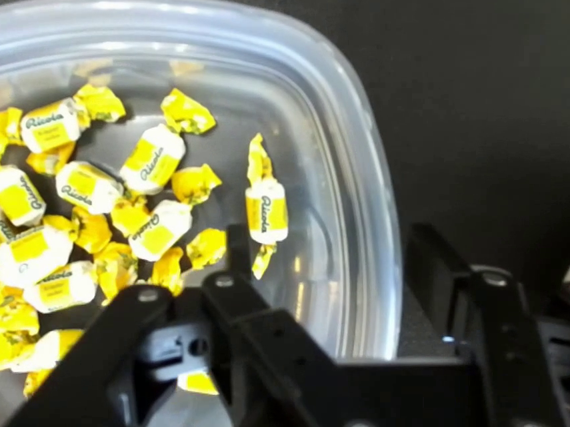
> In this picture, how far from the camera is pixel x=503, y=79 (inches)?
8.8 inches
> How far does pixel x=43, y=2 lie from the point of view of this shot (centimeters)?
15.2 centimeters
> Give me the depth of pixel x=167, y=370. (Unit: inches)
4.5 inches
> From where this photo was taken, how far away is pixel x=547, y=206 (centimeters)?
23.2 centimeters
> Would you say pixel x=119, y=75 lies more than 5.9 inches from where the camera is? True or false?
true
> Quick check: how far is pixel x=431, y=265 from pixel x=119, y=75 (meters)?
0.134 meters
